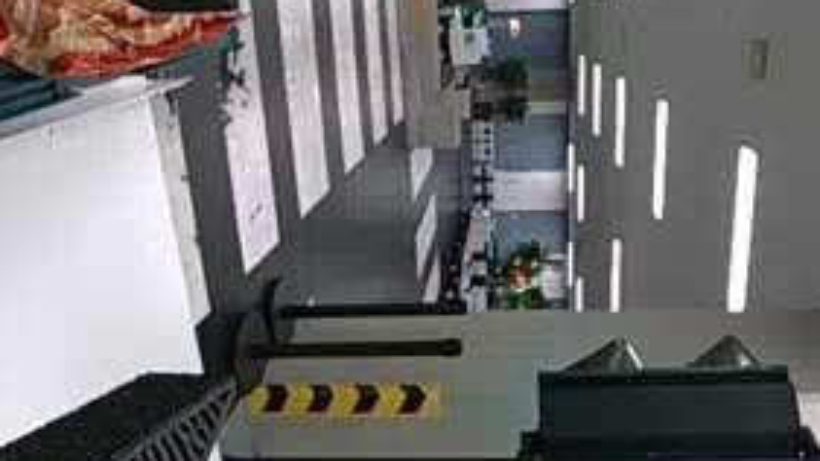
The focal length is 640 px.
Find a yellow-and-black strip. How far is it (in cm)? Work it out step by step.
Pixel: (337, 401)
Edge pixels: (249, 401), (439, 401)
Size in the image = 439 - 249 = 190 px
Real size ≈ 77.8 cm
Distance = focal length × real size / size in the image = 640 × 77.8 / 190 = 262.1 cm
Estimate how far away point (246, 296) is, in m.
2.613
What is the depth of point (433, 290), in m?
8.696
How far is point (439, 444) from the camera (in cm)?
261.7
